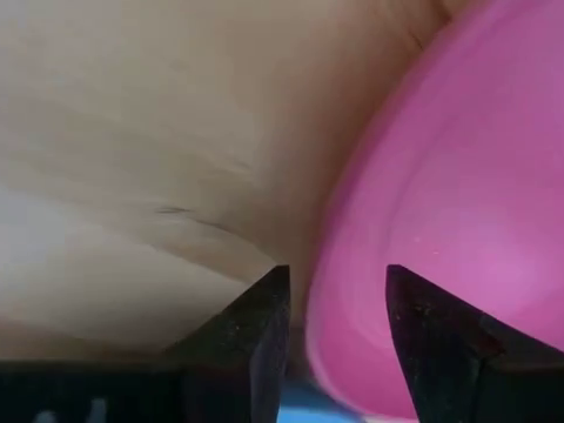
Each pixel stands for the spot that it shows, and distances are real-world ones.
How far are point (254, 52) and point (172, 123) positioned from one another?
23 mm

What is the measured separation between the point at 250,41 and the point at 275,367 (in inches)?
2.67

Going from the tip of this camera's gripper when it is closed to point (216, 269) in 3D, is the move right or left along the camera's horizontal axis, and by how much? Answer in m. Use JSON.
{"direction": "left", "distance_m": 0.036}

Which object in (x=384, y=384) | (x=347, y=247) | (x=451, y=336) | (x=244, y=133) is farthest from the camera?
(x=384, y=384)

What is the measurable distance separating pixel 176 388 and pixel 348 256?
89mm

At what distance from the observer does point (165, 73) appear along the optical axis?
77 mm

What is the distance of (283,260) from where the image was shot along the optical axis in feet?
0.38

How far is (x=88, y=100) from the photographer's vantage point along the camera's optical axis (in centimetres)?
7.7

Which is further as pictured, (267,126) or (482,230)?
(482,230)

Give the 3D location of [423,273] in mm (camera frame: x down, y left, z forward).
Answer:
(22, -52, 135)

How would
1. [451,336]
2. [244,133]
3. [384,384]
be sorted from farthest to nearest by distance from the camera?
[384,384] → [244,133] → [451,336]

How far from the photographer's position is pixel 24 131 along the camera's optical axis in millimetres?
78

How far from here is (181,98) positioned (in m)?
0.08

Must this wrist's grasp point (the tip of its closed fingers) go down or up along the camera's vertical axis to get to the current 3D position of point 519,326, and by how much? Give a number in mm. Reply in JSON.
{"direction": "down", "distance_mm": 35}

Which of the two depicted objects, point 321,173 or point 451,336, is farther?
point 321,173

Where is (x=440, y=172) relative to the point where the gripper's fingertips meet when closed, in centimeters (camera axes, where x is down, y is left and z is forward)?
(-3.1, -2.9, 0.1)

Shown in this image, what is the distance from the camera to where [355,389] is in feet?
0.51

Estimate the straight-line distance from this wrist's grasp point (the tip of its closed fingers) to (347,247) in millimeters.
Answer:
12

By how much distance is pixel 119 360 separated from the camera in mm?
123

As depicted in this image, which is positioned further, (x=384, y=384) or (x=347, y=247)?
(x=384, y=384)

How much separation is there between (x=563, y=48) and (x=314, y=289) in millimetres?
96

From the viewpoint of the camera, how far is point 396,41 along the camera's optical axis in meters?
0.08

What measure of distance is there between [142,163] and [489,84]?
8.8cm

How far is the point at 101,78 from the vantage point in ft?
0.25

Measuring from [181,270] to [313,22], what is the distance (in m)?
0.07

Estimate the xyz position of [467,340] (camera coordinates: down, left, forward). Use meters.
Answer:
(0.022, -0.032, 0.062)

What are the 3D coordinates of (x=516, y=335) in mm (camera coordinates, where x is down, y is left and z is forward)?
(22, -41, 63)
